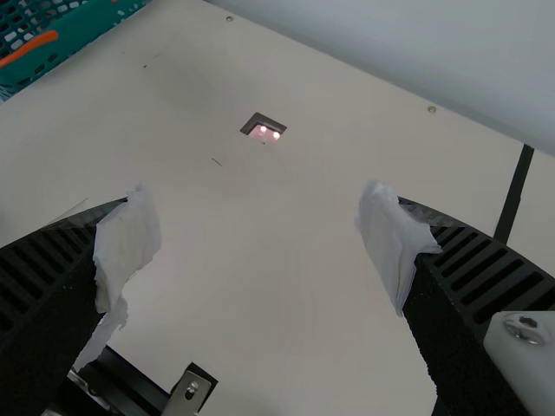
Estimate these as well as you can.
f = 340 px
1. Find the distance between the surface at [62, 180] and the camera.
50.0 cm
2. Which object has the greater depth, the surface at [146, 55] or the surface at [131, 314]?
The surface at [146, 55]
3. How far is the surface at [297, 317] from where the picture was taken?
42.5 cm
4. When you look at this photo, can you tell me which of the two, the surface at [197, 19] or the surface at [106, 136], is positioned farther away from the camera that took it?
The surface at [197, 19]
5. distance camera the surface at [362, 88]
61.3 cm
